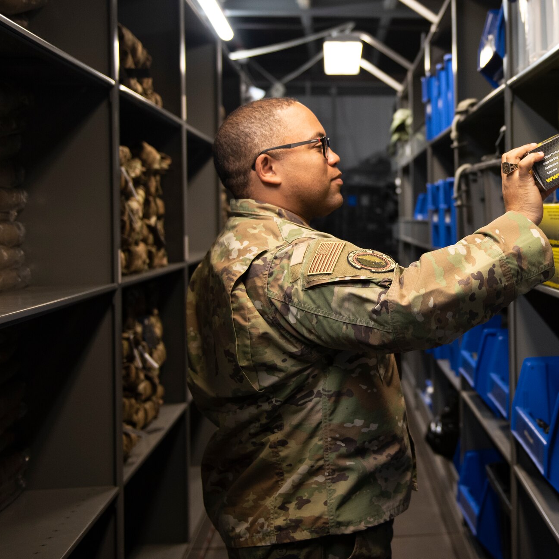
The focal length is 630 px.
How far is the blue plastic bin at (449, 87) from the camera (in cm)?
340.2
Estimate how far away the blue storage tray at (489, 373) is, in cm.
249.0
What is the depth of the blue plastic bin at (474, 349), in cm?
297.9
